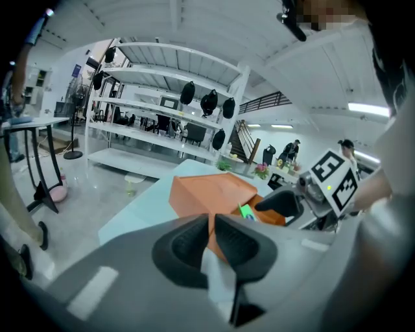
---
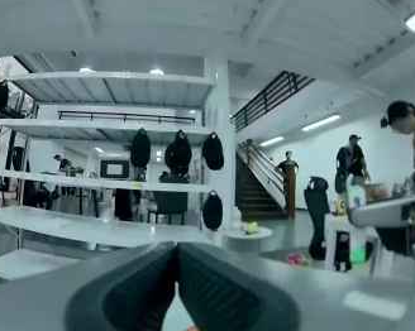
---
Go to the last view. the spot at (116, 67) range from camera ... 529.3 centimetres
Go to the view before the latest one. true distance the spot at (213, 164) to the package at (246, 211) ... 115.3 centimetres
